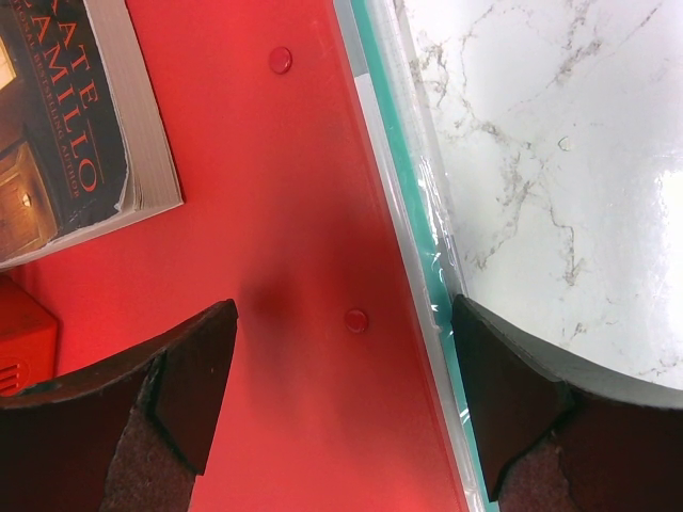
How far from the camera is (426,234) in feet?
0.496

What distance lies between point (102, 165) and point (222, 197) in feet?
0.145

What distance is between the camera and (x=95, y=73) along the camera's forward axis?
147 millimetres

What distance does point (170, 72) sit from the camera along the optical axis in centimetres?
15.6

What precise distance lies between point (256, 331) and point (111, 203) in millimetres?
72

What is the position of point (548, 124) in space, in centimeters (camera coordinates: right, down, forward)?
(7.0, -4.7, 14.5)

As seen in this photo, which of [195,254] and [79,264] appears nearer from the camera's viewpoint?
[195,254]

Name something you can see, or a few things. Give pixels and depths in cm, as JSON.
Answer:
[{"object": "red folder", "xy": [300, 213], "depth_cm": 14.9}, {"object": "book", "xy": [64, 118], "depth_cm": 15.8}]

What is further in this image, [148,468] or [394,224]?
[394,224]

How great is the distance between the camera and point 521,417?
0.299ft

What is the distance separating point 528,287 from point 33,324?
0.230 meters

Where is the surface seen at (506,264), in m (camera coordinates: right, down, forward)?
(0.060, 0.002, 0.158)

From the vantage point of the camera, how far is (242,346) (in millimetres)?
167

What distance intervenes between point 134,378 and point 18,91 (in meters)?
0.157

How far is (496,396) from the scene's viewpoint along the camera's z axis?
106 millimetres

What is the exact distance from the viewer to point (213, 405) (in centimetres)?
12.4

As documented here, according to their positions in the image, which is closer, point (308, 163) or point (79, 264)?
point (308, 163)

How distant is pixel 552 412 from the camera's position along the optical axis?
0.077 metres
